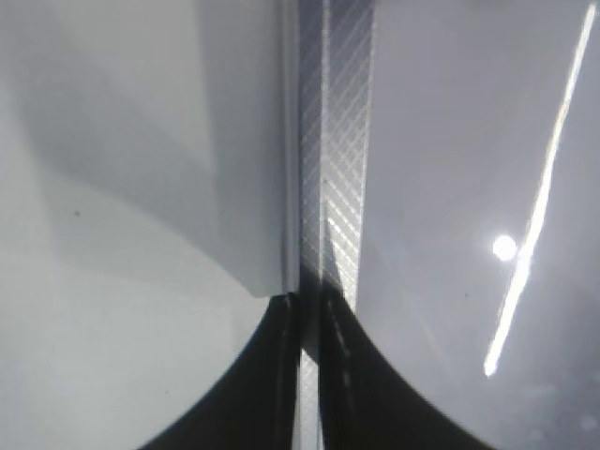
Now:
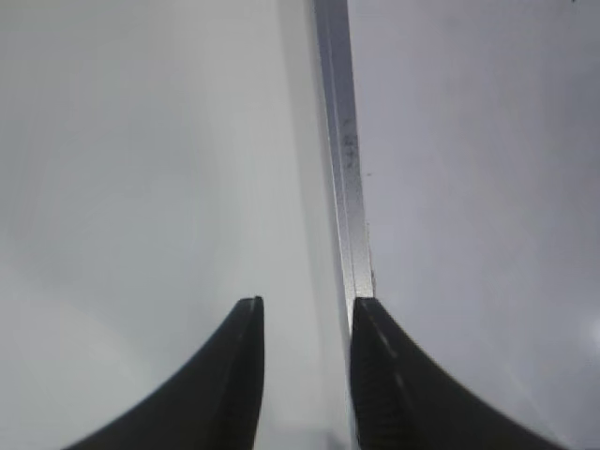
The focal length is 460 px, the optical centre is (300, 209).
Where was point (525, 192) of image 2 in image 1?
[569, 304]
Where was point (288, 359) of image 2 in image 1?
out of view
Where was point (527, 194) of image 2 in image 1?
[571, 306]
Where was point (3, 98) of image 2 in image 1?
out of view
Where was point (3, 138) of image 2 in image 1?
out of view
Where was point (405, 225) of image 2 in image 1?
[403, 354]
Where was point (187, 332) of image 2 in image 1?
out of view
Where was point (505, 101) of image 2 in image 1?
[587, 193]
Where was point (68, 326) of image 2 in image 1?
out of view
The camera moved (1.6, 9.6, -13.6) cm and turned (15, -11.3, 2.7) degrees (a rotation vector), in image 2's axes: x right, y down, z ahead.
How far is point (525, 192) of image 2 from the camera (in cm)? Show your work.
Same point in image 1: (569, 304)
Lens distortion: small
Without the rotation = (569, 304) rotated by (-15, 11.3, -2.7) degrees = (756, 450)
Parallax in y = 450 - 192 = 258 px
Pixels from centre = 450 - 209 = 241 px
Depth = (focal length · move down - pixels from centre · move ahead) / parallax = (460 · 9.6 - 241 · (-13.6)) / 258 = (4416 - (-3277.6)) / 258 = 7693.6 / 258 = 29.8 cm
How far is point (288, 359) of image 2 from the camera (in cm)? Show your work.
Same point in image 1: out of view, so can't triangulate
Depth ≈ 31.9 cm
